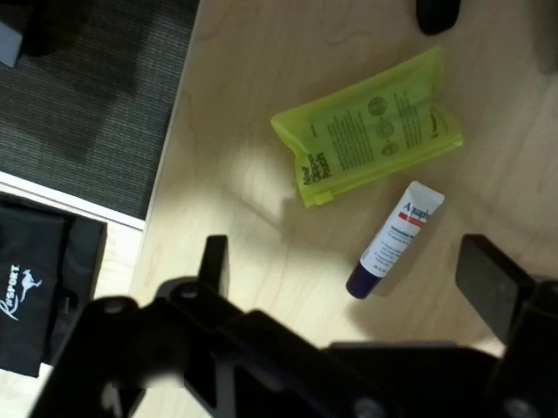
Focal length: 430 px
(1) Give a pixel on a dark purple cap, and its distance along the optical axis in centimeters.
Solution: (363, 282), 27.6 cm
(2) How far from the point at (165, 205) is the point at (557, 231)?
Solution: 25.4 cm.
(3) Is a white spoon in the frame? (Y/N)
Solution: N.
